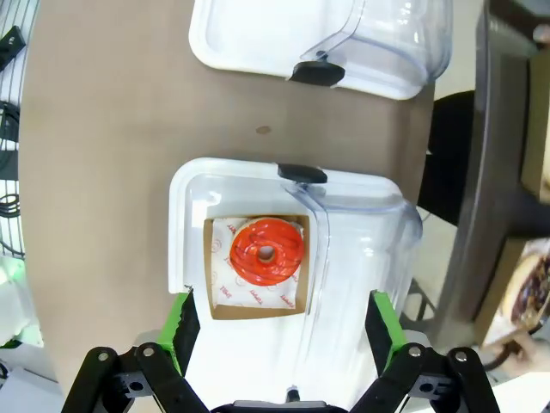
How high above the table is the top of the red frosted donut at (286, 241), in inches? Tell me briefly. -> It reaches 1.7 inches.
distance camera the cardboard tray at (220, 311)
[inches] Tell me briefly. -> Around 16.1 inches.
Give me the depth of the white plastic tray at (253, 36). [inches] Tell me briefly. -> That's 13.3 inches.
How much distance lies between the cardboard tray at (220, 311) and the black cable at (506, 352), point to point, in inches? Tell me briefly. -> approx 15.8 inches
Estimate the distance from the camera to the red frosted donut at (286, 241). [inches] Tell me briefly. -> It's roughly 14.8 inches from the lens.
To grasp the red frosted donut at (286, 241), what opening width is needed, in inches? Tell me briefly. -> Around 3.6 inches, I'd say.
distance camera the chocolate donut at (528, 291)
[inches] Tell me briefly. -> Close to 10.1 inches.
